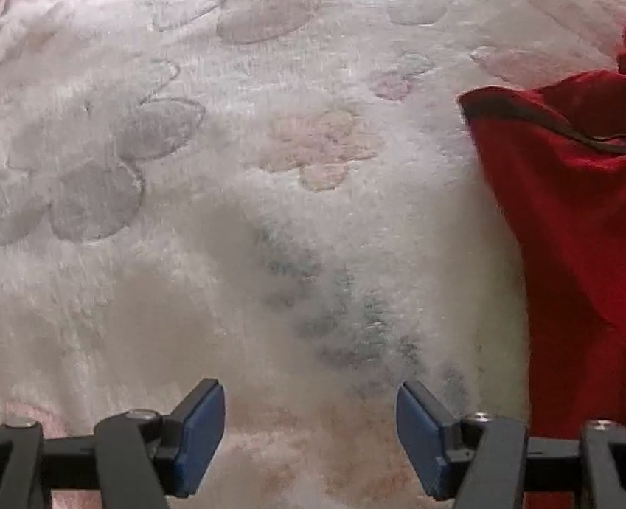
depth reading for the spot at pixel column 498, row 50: 0.320 m
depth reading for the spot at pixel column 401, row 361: 0.223 m
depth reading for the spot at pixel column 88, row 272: 0.279 m
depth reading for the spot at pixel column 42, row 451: 0.085 m
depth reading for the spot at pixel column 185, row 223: 0.287 m
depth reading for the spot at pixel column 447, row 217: 0.261 m
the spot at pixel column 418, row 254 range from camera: 0.251 m
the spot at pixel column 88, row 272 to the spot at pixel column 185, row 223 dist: 0.060 m
